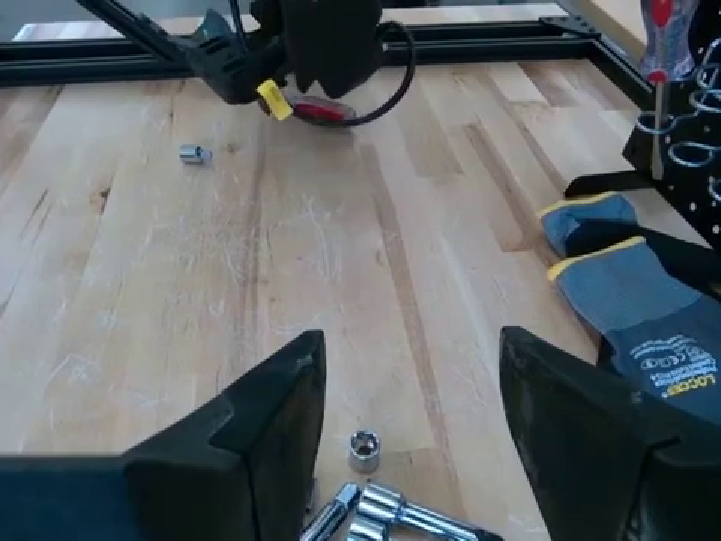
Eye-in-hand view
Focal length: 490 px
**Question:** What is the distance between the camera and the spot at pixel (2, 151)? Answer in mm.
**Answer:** 454 mm.

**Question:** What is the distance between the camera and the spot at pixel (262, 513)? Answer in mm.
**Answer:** 62 mm.

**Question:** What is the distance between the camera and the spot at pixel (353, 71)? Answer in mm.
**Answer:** 368 mm.

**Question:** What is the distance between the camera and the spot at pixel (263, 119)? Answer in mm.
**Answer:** 499 mm.

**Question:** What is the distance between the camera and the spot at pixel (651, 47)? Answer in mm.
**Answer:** 298 mm.

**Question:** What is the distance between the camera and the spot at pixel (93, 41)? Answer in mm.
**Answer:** 576 mm.

